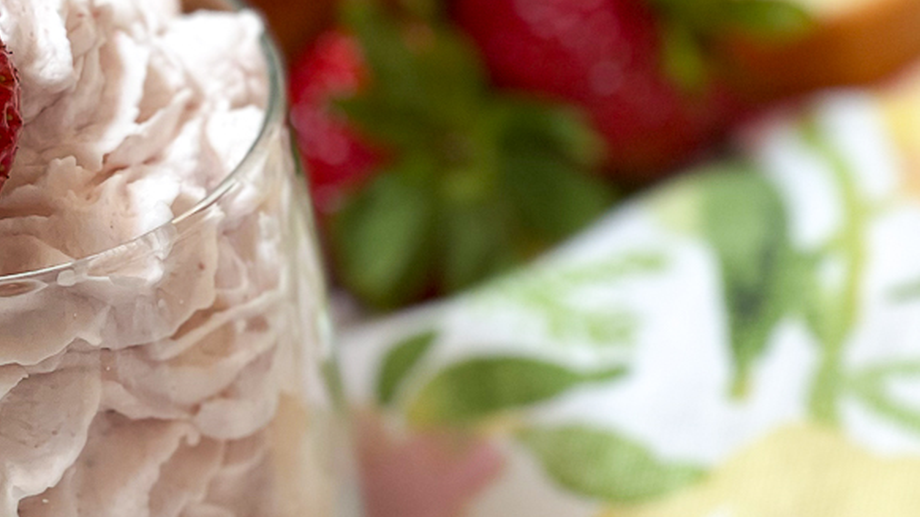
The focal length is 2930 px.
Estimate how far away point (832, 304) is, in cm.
37.6
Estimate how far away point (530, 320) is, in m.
0.377
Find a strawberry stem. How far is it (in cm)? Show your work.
Pixel: (449, 163)
Edge pixels: (373, 0), (492, 272)
Size in the image = sqrt((492 - 373)**2 + (272 - 0)**2) = 297 px
Physical size ~ 4.1 cm
Distance from the camera = focal length * physical size / size in the image = 2930 * 4.1 / 297 = 40.4 cm
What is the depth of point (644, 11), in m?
0.413
